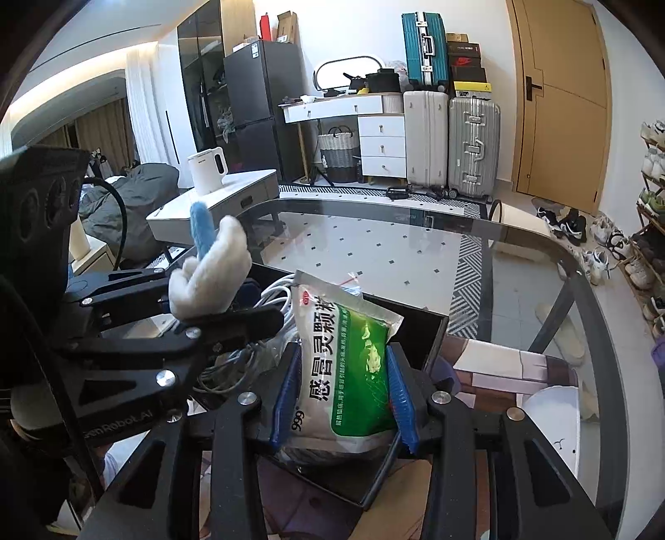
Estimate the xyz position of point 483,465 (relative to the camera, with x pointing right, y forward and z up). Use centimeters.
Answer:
(9.8, 12.7, -12.6)

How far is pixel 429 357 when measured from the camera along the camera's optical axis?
13.1 centimetres

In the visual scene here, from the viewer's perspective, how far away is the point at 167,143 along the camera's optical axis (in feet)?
7.62

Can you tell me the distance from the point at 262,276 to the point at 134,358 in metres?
0.14

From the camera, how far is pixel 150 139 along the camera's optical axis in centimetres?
216.1

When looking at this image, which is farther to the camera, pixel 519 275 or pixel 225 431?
pixel 519 275

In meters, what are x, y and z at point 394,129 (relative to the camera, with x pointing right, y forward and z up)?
(0.341, 1.501, 1.097)

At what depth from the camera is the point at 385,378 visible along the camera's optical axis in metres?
0.11

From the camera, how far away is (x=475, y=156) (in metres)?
1.33

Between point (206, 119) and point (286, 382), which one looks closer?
point (286, 382)

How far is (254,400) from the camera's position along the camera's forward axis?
76mm

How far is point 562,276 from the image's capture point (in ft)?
0.91

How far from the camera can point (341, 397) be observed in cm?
10.1

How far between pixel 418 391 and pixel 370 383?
0.03 metres

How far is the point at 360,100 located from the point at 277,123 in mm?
765

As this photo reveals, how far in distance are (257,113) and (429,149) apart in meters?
1.46

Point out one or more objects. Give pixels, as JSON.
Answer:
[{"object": "glass table", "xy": [416, 233]}, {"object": "black open box", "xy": [432, 337]}]

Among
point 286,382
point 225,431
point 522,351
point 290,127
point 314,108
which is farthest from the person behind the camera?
point 290,127
